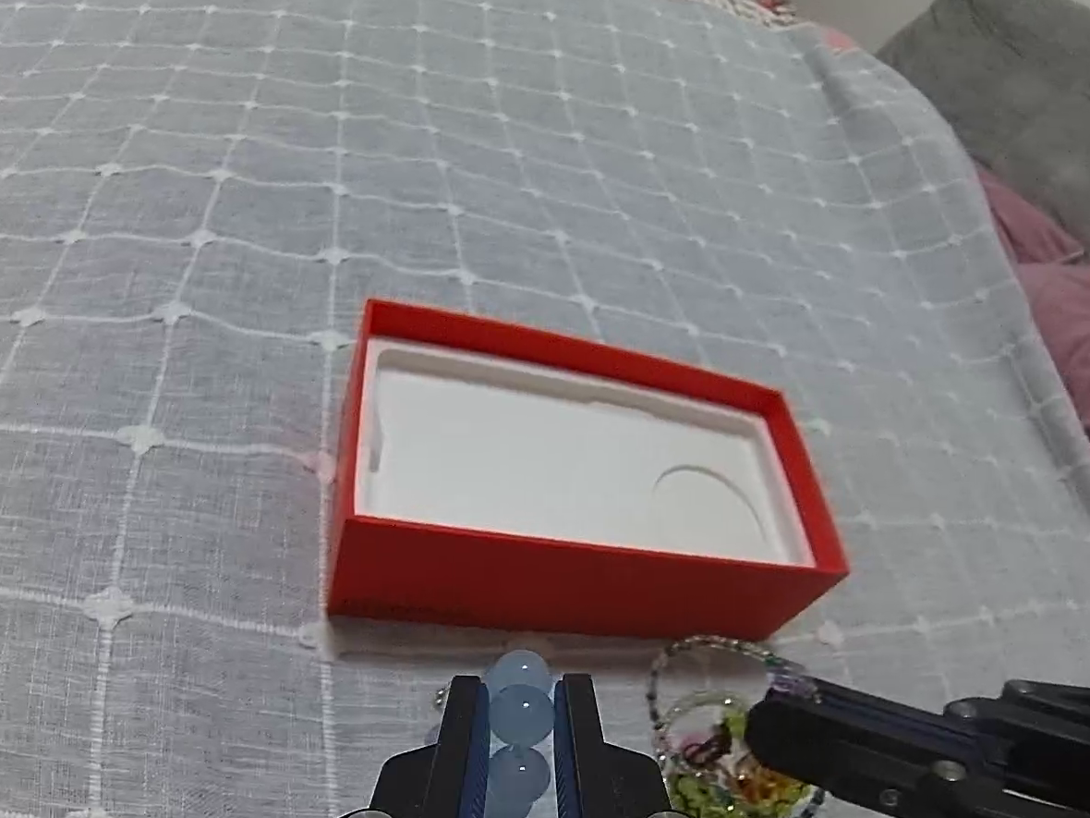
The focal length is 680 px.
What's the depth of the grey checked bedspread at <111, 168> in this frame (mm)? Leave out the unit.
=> 318
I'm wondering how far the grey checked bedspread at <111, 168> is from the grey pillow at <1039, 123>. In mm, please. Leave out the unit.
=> 1440
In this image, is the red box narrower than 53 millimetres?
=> No.
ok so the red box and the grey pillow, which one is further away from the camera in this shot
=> grey pillow
